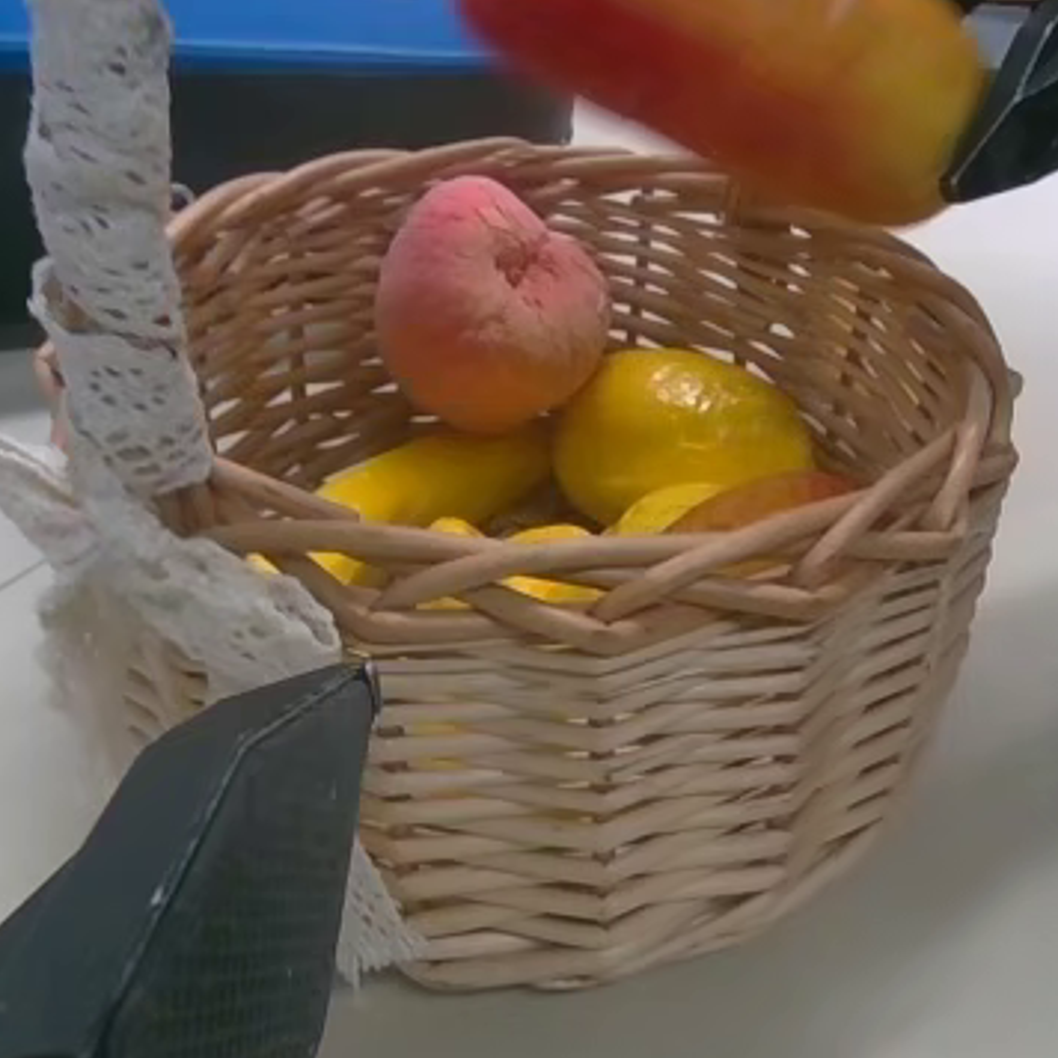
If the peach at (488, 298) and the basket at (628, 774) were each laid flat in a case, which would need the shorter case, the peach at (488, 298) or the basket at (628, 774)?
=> the peach
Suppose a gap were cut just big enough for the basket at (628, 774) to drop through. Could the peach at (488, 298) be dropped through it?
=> yes
